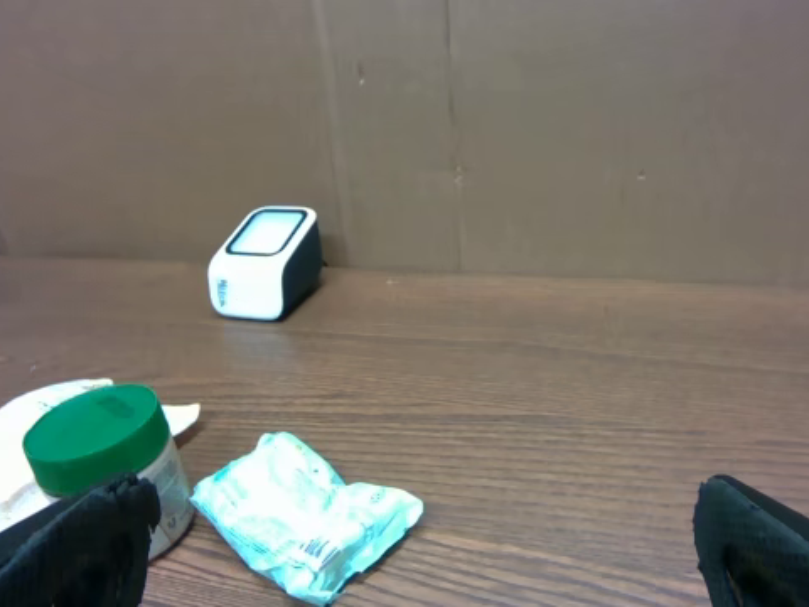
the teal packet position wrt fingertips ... left: 68 mm / down: 162 mm / forward: 144 mm
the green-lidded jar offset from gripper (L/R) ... left: 173 mm
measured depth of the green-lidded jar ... 279 mm
